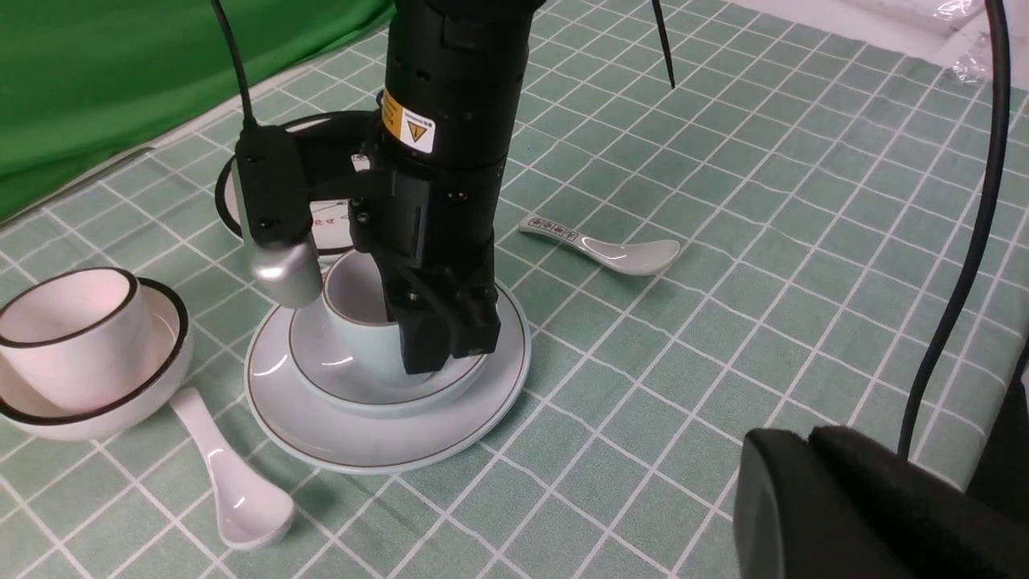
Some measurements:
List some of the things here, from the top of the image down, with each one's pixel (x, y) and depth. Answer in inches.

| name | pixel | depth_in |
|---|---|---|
| white ceramic spoon | [650, 258] | 20.8 |
| white cup | [76, 338] | 15.1 |
| white plate | [169, 352] | 17.2 |
| white plate | [321, 359] | 17.7 |
| white plate | [319, 433] | 17.0 |
| white ceramic spoon | [252, 512] | 16.0 |

